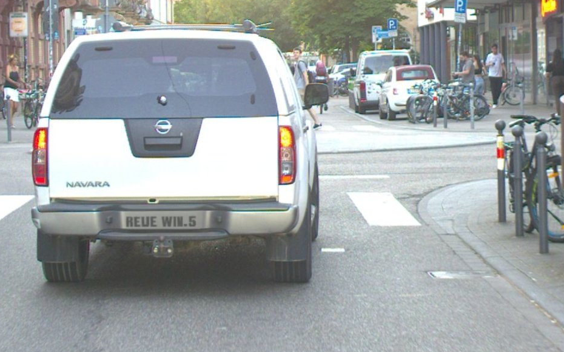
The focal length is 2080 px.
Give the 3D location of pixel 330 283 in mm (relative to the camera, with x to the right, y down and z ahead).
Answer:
(343, 744, 14557)

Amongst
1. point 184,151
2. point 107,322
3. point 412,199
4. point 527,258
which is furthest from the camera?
point 412,199

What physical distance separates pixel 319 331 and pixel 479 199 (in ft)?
33.8

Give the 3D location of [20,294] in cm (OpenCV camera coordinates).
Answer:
(-173, 78, 1380)

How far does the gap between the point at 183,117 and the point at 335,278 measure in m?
2.08

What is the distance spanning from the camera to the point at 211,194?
1331 cm

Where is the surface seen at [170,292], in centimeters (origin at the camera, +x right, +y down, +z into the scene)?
(-74, 77, 1378)

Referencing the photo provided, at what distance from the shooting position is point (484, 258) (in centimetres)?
1620

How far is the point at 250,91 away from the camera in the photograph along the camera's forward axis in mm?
14729

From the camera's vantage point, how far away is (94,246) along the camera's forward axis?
46.6 feet

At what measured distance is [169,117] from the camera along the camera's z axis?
13322 mm

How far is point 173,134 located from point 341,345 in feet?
8.05

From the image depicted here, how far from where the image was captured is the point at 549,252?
16.1 meters

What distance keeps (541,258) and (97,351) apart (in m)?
5.45

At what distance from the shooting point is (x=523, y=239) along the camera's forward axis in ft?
57.1

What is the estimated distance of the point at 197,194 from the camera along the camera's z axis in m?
13.3

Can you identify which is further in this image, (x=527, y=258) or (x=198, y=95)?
(x=527, y=258)

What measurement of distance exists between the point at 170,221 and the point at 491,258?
149 inches

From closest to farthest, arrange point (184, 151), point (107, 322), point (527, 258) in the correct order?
point (107, 322)
point (184, 151)
point (527, 258)

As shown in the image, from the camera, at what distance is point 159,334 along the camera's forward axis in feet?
38.5

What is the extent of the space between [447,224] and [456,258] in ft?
10.5
